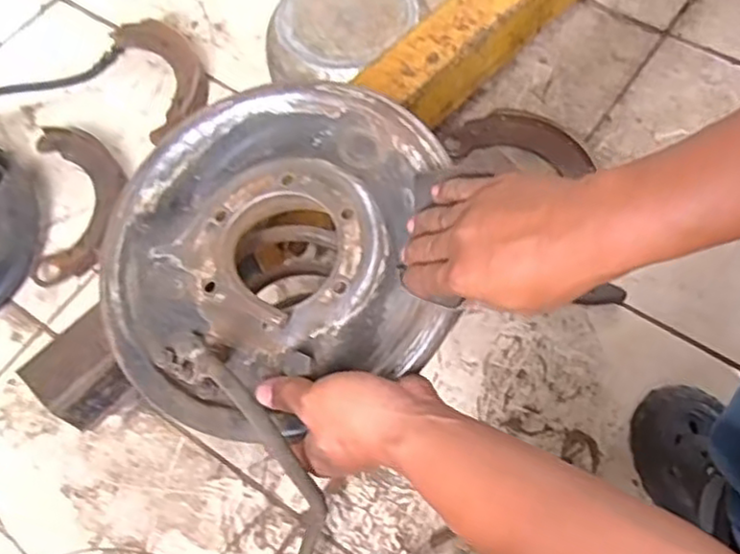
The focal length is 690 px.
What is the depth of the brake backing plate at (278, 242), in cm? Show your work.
Edge pixels: (101, 309), (457, 309)
Real span across the view ≈ 25.4 cm
Span in the image = 457 − 101 = 356 px
Depth = focal length × real span ÷ span in the image = 690 × 25.4 ÷ 356 = 49.2 cm
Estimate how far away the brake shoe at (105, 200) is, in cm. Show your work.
Edge pixels: (63, 127), (58, 284)
Real span across the view ≈ 20.3 cm
Span in the image = √((63 − 58)² + (284 − 127)²) = 157 px
Depth = focal length × real span ÷ span in the image = 690 × 20.3 ÷ 157 = 89.2 cm
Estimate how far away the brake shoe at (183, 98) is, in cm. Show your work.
Edge pixels: (124, 24), (167, 134)
Real span across the view ≈ 16.5 cm
Span in the image = √((167 − 124)² + (134 − 24)²) = 118 px
Depth = focal length × real span ÷ span in the image = 690 × 16.5 ÷ 118 = 96.5 cm
